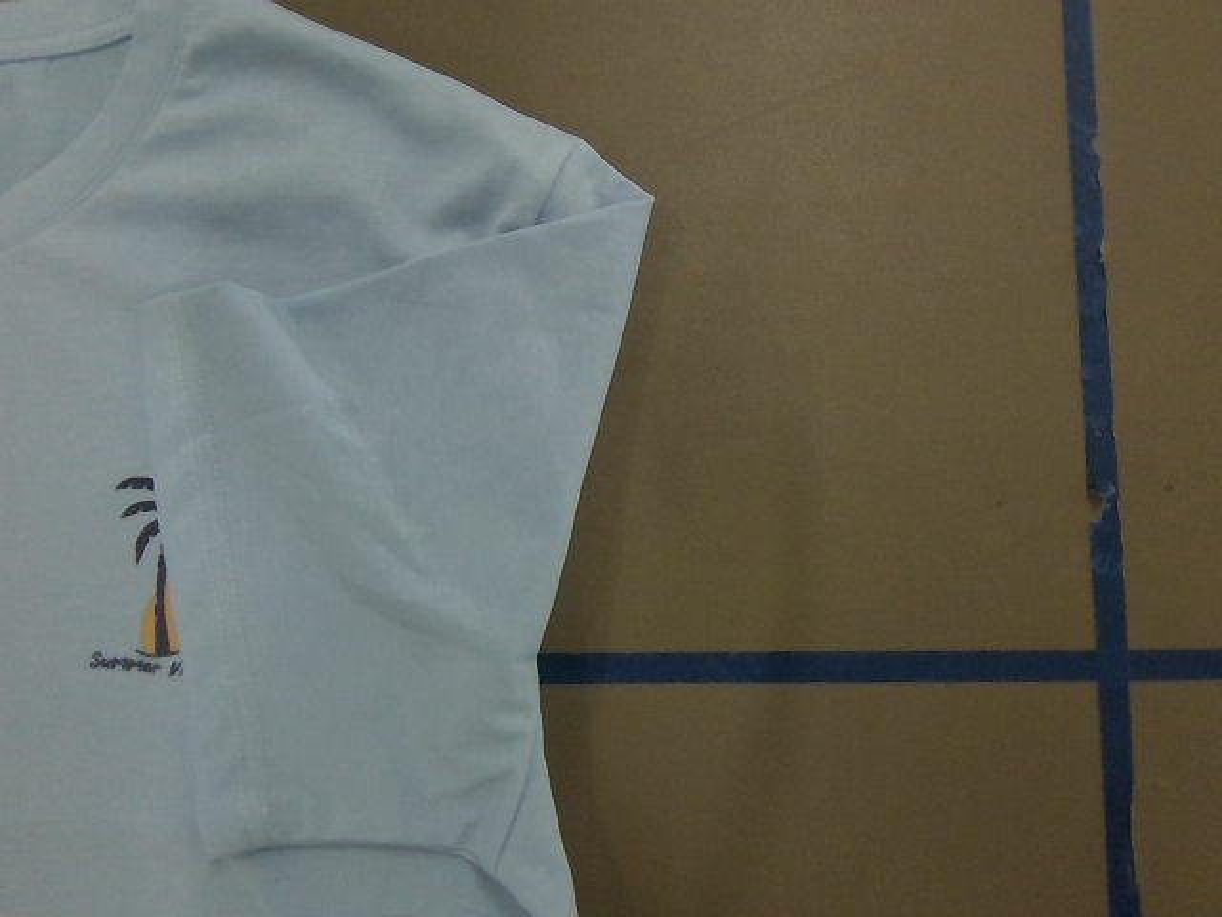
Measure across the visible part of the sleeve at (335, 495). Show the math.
Real size ≈ 13.4 cm
Endpoints: (157, 488), (575, 506)
Apparent size = √((575 - 157)² + (506 - 488)²) = 418 px
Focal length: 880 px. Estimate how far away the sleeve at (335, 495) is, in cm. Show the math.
Depth = focal length · real size / apparent size = 880 · 13.4 / 418 = 28.2 cm
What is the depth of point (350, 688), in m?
0.28
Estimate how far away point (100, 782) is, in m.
0.28
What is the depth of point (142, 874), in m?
0.27
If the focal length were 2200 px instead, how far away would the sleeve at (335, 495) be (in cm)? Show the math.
Depth = focal length · real size / apparent size = 2200 · 13.4 / 418 = 70.5 cm
